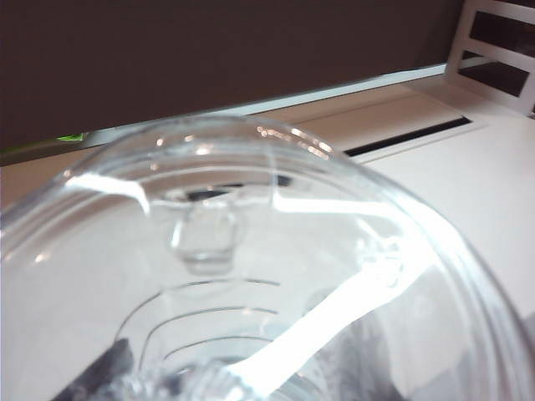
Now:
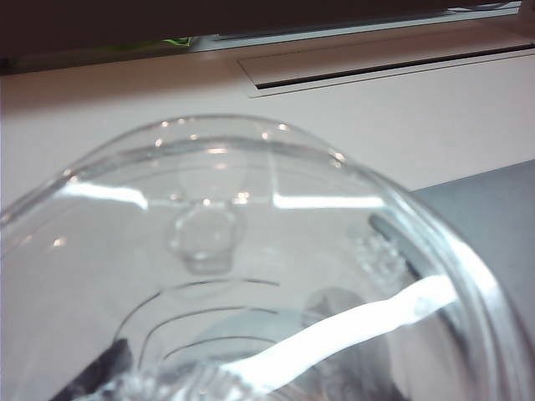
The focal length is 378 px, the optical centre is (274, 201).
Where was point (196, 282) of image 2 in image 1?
moved
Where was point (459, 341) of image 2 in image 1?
out of view
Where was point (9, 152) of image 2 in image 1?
out of view
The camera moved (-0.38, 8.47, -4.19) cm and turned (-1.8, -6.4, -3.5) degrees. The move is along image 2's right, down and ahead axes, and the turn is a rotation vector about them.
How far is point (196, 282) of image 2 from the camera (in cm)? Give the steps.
Match in image 1: it moved, so can't triangulate
Depth by eye ≈ 20.9 cm
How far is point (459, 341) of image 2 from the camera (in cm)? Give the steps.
Match in image 1: out of view, so can't triangulate
Depth by eye ≈ 18.1 cm
